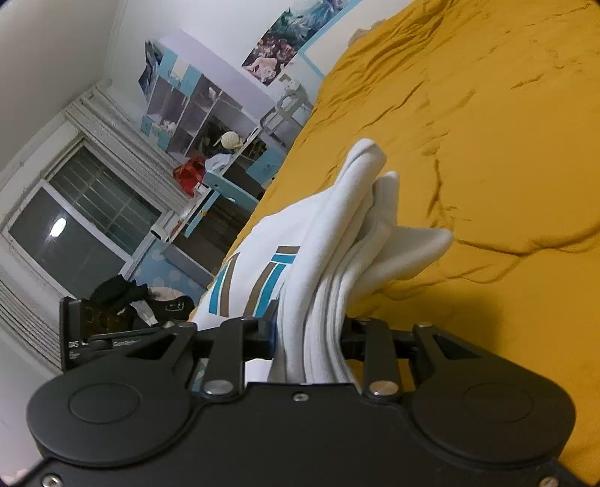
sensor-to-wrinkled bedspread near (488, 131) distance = 1 foot.
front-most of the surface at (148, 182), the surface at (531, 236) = The surface at (531, 236).
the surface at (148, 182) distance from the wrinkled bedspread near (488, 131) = 9 feet.
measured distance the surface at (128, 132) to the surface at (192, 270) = 5 feet.
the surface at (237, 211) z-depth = 9 feet.
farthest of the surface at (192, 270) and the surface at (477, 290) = The surface at (192, 270).
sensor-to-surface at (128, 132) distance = 7 feet.
